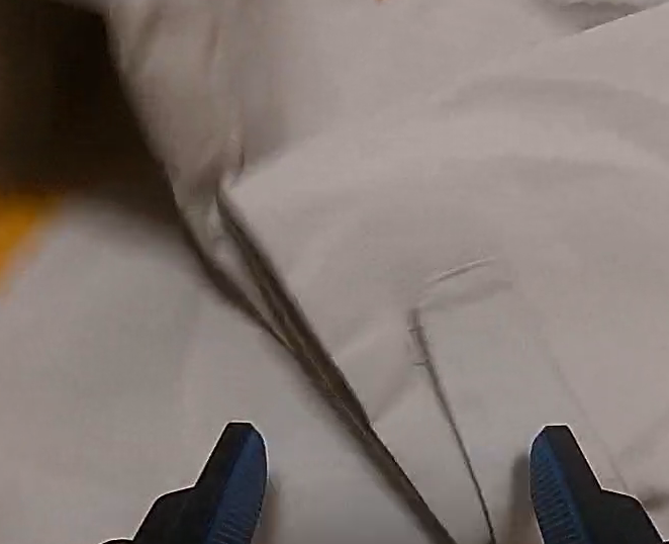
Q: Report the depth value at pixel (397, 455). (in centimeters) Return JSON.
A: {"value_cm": 13.1}
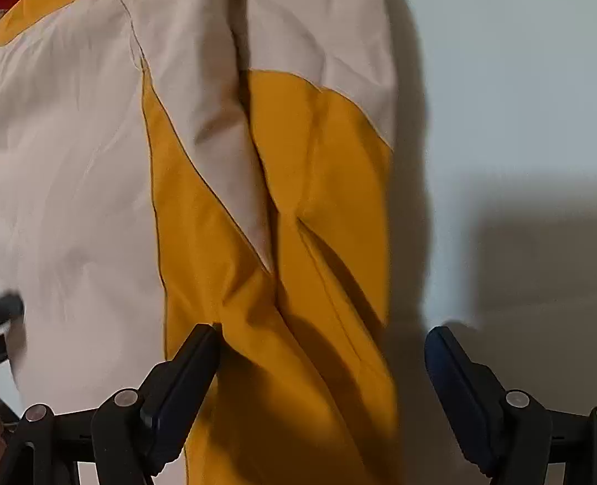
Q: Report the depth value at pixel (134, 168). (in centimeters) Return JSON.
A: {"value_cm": 14.1}
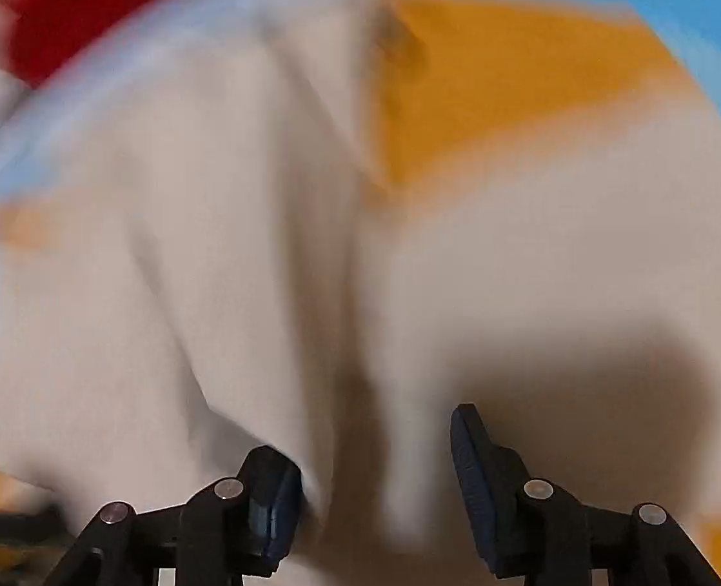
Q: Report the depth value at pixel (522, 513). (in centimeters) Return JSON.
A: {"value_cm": 6.9}
